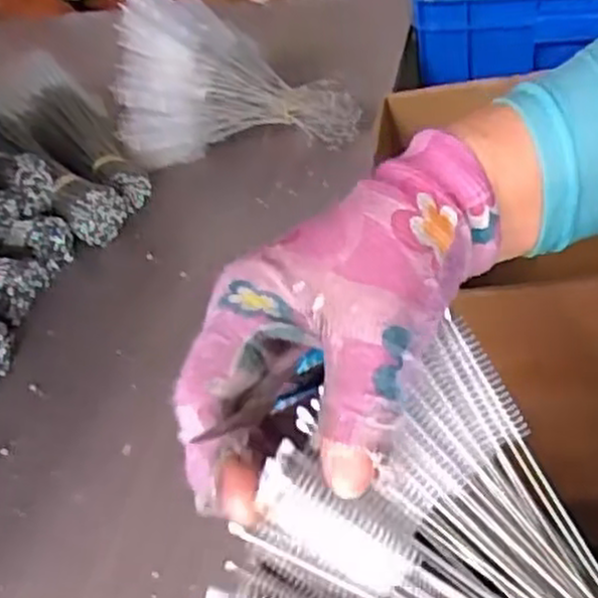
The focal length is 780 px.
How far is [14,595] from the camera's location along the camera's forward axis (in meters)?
0.41

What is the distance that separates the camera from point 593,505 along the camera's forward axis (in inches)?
30.09

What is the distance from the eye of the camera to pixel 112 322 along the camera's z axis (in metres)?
0.60

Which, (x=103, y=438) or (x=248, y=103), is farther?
(x=248, y=103)

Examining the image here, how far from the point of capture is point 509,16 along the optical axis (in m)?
0.95

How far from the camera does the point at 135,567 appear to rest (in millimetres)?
412

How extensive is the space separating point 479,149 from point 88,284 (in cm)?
44.2

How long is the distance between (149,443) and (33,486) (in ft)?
0.23

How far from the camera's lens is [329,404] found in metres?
0.26

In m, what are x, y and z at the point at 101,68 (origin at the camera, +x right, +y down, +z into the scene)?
(-0.299, -0.350, 1.320)

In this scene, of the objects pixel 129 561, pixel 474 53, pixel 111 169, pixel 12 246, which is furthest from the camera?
pixel 474 53

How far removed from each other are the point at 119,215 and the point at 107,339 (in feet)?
0.50

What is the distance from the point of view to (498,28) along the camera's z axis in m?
0.96

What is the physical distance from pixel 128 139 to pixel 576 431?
0.49m

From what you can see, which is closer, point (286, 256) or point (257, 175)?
point (286, 256)

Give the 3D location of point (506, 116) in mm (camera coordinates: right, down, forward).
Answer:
(78, -67, 291)

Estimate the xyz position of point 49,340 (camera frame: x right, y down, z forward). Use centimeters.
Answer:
(-17.8, 3.3, 59.6)

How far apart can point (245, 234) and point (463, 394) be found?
1.345 ft

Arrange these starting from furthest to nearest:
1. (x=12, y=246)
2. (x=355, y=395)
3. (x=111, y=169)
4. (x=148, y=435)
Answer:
(x=111, y=169) → (x=12, y=246) → (x=148, y=435) → (x=355, y=395)

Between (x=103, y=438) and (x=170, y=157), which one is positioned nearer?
(x=103, y=438)

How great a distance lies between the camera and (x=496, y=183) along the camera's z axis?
0.28 meters

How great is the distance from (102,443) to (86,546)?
78 mm

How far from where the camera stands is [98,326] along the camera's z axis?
1.986ft
